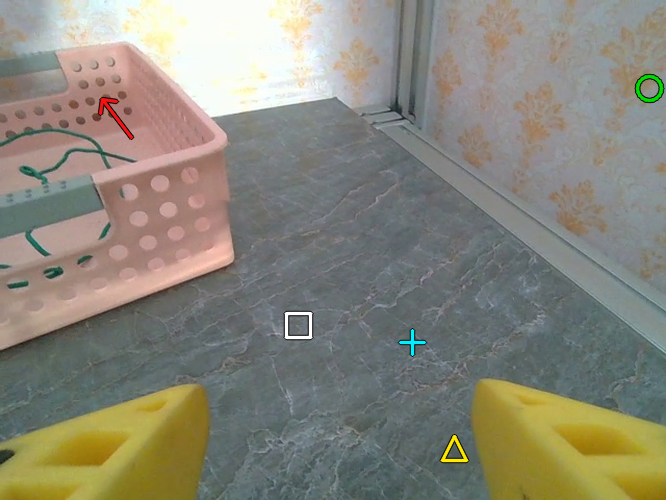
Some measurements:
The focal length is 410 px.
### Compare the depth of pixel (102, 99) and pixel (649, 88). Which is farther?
Pixel (102, 99)

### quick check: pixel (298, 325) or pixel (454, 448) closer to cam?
Pixel (454, 448)

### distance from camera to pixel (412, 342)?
20.5 centimeters

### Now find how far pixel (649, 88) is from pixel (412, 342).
23.8 centimeters

